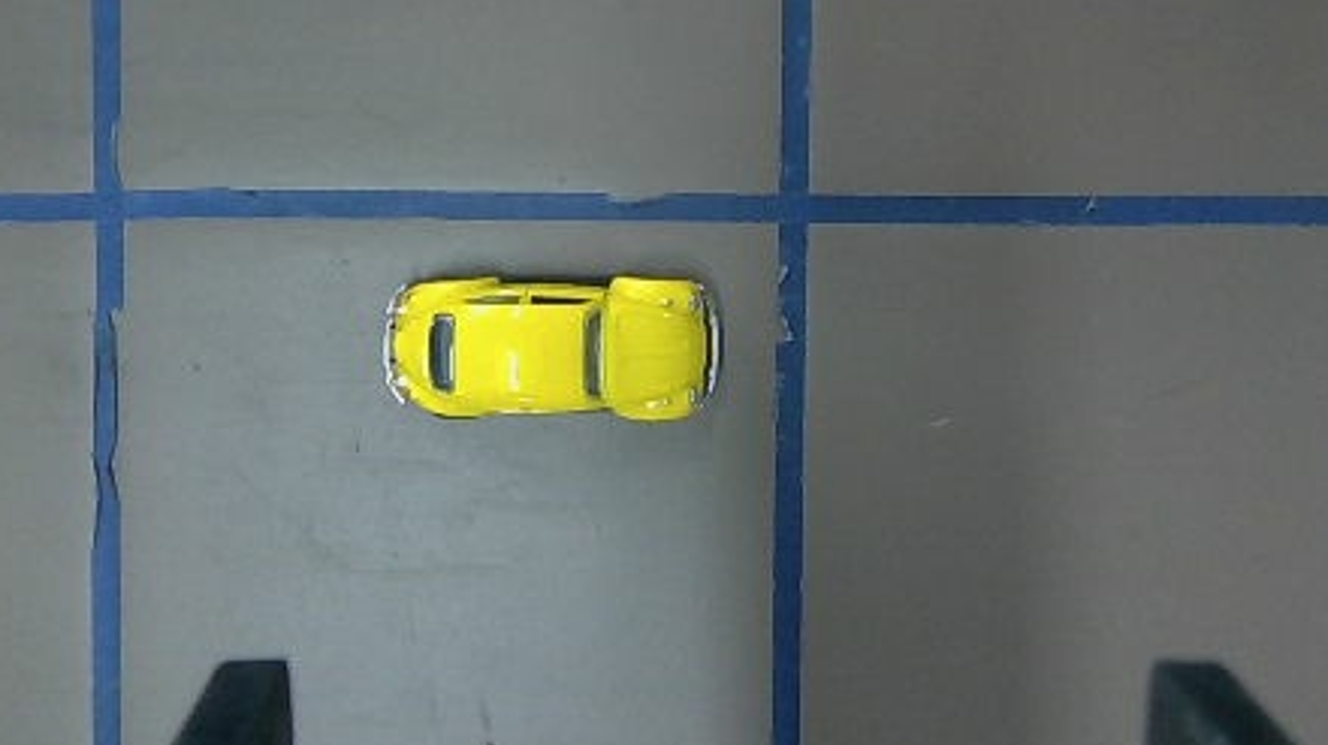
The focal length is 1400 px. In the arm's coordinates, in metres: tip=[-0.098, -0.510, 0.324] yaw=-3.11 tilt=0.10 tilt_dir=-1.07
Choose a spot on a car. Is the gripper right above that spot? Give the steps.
Car: pixel (553, 351)
Where the gripper would land: (678, 344)
Error right in the picture ≈ -0.041 m
Error up in the picture ≈ 0.000 m
Picture right, in the arm's axes = (cos(yaw), sin(yaw)) = (cos(-3.11), sin(-3.11)) = (-1.000, -0.032)
Picture up, in the arm's axes = (-sin(yaw), cos(yaw)) = (0.032, -1.000)
Move = error right × picture right + error up × picture up = -0.041 × (-1.000, -0.032) + 0.000 × (0.032, -1.000) = (0.041, 0.001) m
Goal = tip + move = (-0.098, -0.510) + (0.041, 0.001) = (-0.057, -0.509) m
Distance to move = √(0.041² + 0.001²) = 0.041 m
Lined up (within 0.02 m)? 0.041 ≥ 0.02, so no
